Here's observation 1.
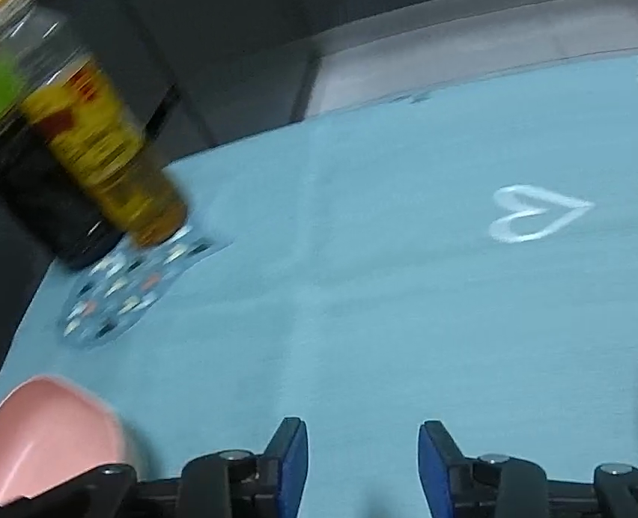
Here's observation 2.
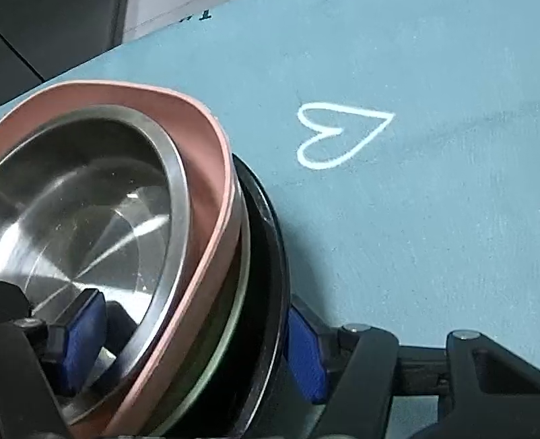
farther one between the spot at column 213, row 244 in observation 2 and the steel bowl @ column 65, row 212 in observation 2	the steel bowl @ column 65, row 212 in observation 2
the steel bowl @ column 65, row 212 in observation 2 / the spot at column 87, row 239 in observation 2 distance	0.6 inches
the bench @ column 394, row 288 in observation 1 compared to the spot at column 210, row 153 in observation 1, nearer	the bench @ column 394, row 288 in observation 1
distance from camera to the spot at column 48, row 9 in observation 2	36.8 inches
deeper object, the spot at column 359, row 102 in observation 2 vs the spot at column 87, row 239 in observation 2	the spot at column 359, row 102 in observation 2
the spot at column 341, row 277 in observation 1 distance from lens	11.7 inches
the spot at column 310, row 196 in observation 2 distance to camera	8.7 inches
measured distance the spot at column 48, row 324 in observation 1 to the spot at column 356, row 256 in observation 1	10.0 inches
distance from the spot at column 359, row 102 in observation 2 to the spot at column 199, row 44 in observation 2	4.8 inches
